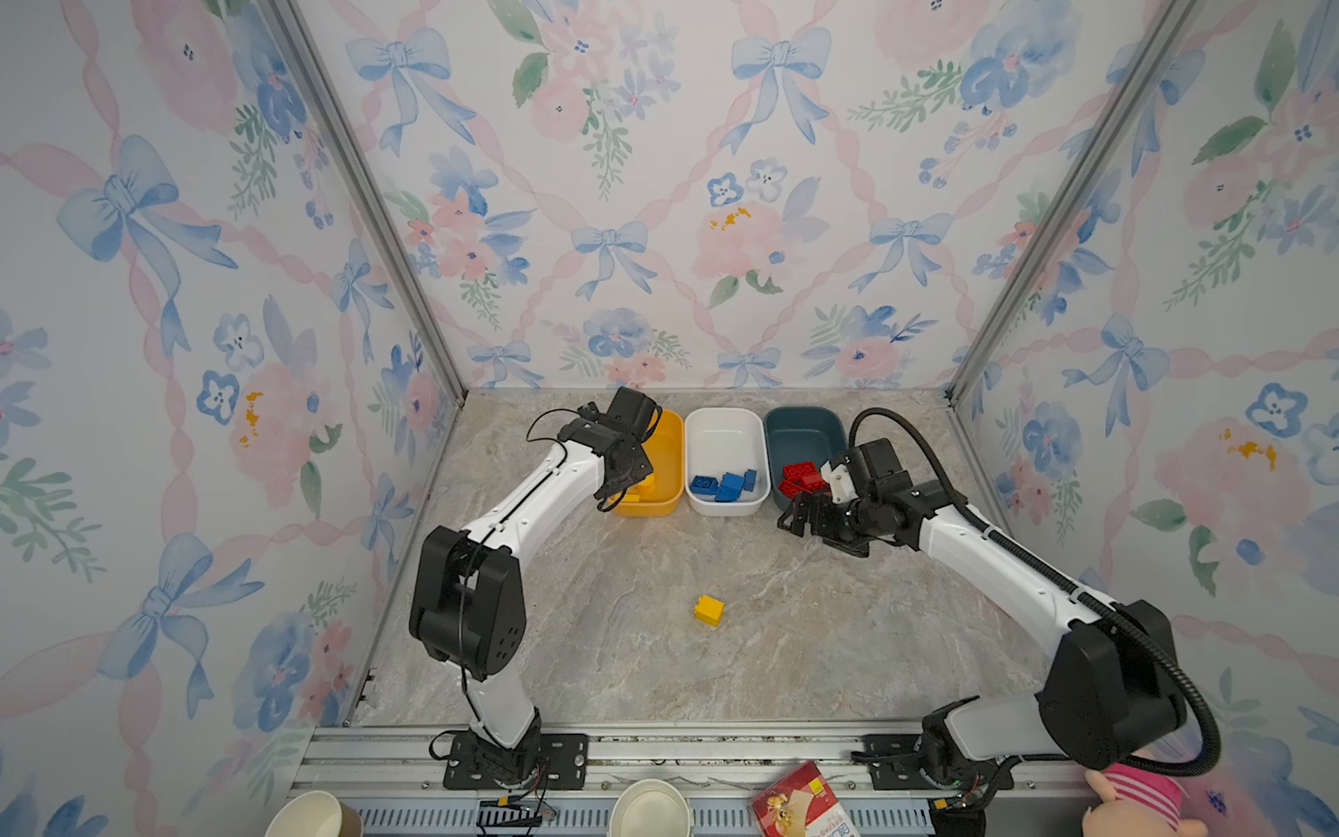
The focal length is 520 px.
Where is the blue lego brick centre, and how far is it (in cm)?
(730, 489), 102.9 cm
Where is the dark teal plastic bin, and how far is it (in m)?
(795, 434), 1.146 m
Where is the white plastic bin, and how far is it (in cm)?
(720, 440), 113.1 cm
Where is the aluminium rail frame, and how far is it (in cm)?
(427, 780), 73.9 cm
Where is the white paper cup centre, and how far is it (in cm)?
(654, 808), 73.1 cm
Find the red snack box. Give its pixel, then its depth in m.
(804, 803), 0.690 m
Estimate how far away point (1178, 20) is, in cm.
69.7
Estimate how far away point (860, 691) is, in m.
0.82
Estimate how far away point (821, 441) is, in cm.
112.1
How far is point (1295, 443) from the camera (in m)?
0.57
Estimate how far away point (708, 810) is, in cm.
72.2
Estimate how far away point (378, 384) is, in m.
0.95
